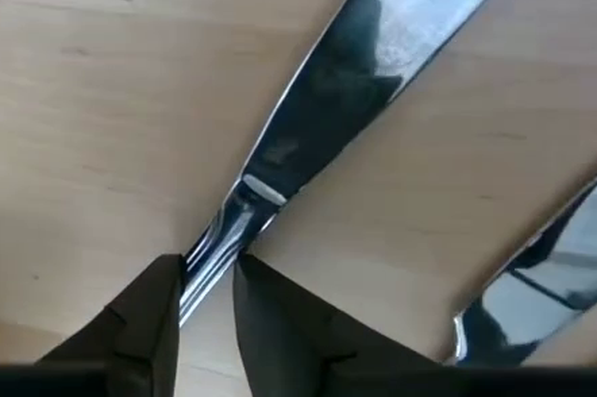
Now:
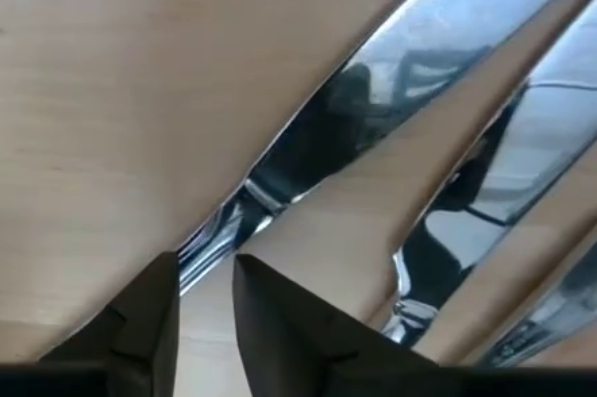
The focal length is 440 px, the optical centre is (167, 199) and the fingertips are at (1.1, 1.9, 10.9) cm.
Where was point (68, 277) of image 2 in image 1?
[98, 293]
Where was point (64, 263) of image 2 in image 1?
[96, 280]
